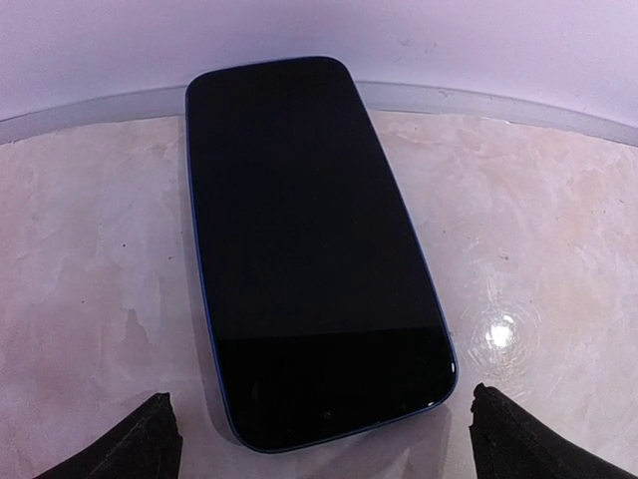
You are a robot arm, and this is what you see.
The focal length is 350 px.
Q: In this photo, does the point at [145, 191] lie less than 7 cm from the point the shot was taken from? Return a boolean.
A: false
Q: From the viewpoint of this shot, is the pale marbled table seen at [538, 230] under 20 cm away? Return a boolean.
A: true
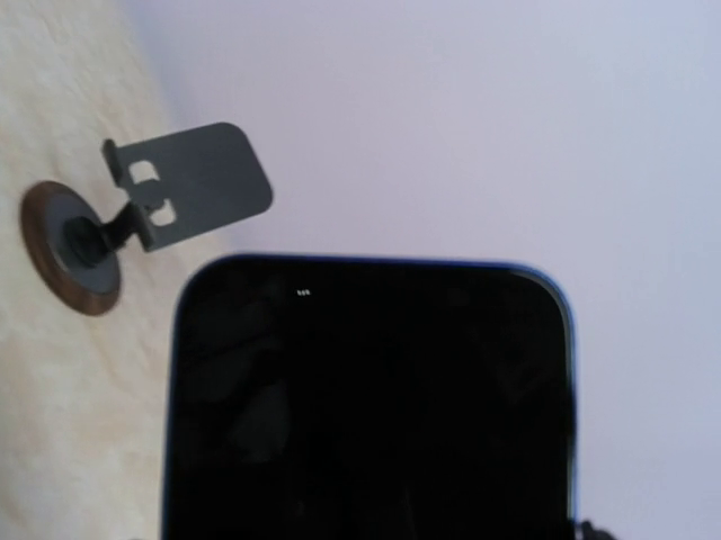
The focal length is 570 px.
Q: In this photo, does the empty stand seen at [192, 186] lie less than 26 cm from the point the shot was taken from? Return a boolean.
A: false
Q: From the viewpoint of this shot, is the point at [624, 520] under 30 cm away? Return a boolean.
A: false
